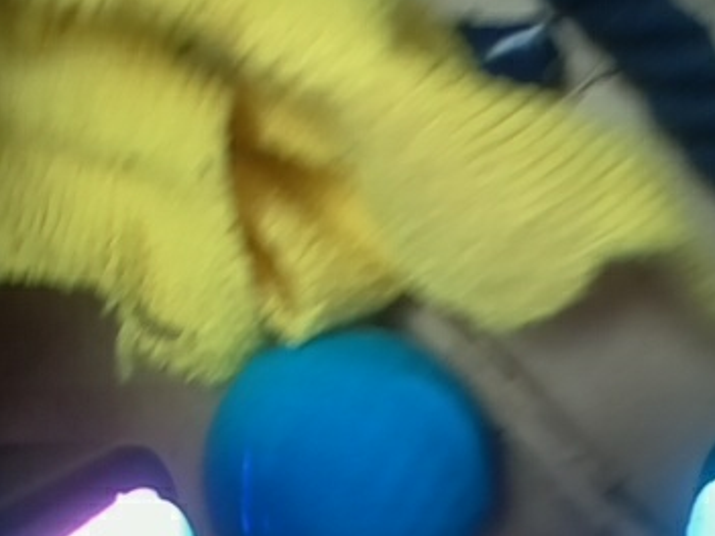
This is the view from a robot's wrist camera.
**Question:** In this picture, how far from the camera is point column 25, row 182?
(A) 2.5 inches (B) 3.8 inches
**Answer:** (B) 3.8 inches

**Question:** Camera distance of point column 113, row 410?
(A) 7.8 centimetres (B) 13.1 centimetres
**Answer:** (B) 13.1 centimetres

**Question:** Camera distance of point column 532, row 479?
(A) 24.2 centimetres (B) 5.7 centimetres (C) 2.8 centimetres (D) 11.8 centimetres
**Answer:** (D) 11.8 centimetres

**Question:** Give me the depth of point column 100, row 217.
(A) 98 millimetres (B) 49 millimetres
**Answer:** (A) 98 millimetres

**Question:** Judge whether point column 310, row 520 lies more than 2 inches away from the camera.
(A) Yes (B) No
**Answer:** (A) Yes

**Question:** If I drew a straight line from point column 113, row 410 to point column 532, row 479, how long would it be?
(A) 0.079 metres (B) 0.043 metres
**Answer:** (A) 0.079 metres

